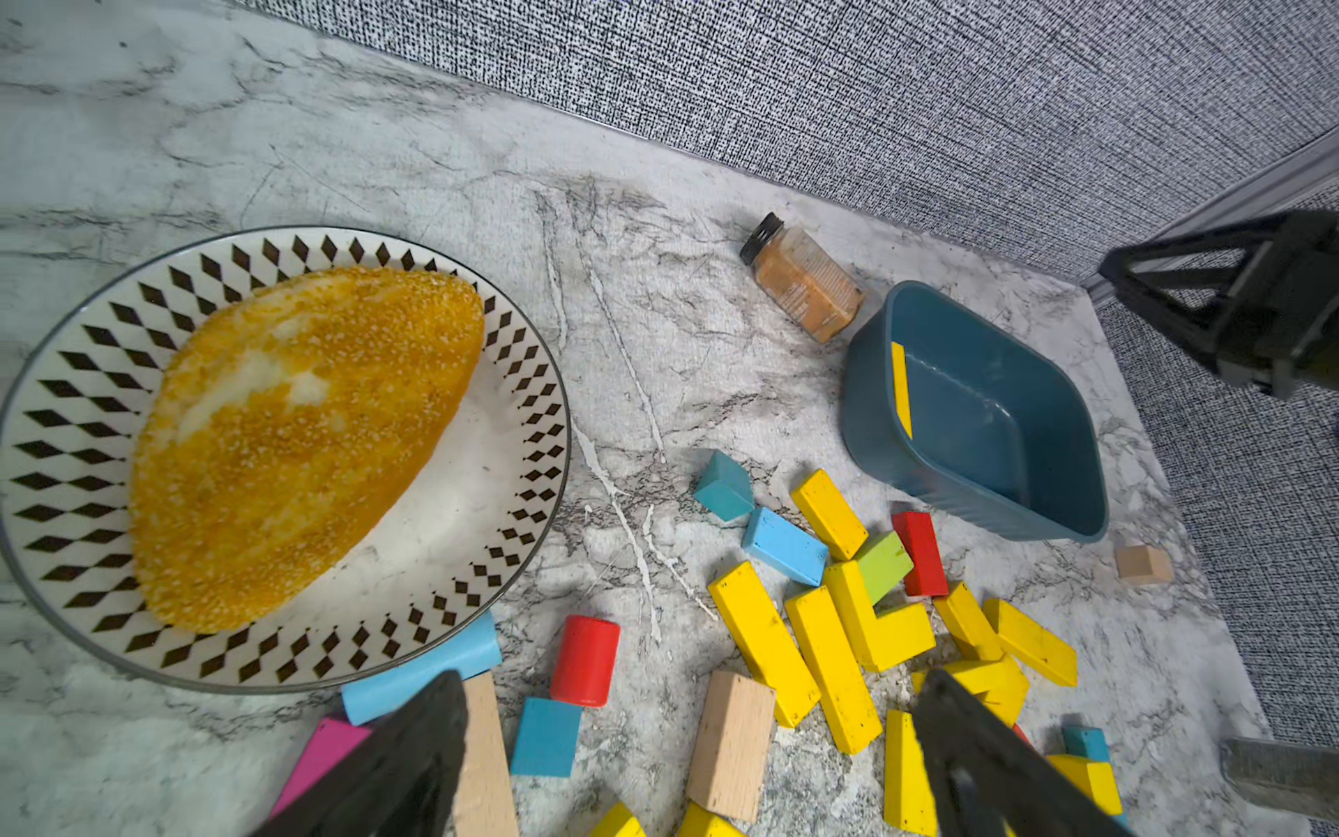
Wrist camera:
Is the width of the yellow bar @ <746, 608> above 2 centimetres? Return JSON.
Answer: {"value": true}
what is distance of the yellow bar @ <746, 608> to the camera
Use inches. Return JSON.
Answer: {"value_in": 11.2}
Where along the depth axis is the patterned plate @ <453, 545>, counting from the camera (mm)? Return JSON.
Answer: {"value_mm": 236}
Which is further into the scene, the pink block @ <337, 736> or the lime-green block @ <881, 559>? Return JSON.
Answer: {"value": "lime-green block"}
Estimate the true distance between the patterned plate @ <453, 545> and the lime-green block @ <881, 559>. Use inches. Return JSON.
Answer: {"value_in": 11.0}
